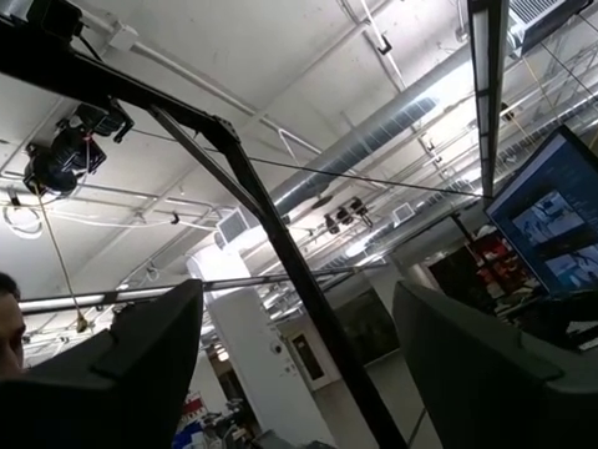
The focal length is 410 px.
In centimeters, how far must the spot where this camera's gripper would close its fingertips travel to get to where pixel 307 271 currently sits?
69.9

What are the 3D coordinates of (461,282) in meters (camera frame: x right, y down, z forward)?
(2.113, 0.760, 5.495)

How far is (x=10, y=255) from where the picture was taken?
3.175m

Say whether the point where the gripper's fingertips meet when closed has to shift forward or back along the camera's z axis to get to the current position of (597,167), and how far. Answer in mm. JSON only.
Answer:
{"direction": "forward", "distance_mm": 773}

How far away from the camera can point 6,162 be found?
239.9cm

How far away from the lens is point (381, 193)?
606.8cm

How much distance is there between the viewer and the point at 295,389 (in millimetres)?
4380

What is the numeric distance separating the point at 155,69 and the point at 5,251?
203.7 centimetres

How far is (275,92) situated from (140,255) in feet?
8.122

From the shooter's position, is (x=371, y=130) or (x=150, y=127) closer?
(x=150, y=127)

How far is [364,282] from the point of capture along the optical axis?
238.23 inches

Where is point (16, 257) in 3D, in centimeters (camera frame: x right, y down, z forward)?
(-242.4, 28.4, 323.1)

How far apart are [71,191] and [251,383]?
9.557 ft

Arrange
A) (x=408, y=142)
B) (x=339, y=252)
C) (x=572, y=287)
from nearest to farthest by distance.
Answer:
(x=572, y=287), (x=408, y=142), (x=339, y=252)

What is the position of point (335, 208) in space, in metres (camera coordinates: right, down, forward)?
(0.526, -0.230, 6.061)

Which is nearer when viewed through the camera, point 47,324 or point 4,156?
point 4,156

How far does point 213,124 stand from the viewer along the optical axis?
0.852 meters

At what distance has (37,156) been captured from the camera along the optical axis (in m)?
2.332

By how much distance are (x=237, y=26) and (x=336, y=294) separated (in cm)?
432.4

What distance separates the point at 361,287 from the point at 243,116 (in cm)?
358.8

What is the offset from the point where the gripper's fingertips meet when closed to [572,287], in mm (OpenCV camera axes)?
(798, 166, 1146)

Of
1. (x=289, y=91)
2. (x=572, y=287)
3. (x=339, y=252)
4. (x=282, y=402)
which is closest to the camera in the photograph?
(x=572, y=287)

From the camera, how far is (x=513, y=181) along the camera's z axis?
3.972 feet

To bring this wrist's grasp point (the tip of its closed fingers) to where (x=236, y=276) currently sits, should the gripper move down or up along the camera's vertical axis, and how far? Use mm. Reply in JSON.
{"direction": "down", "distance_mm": 576}

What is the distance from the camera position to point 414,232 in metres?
5.989

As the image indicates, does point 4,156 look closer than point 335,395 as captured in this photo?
Yes

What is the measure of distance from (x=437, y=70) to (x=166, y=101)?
3238 millimetres
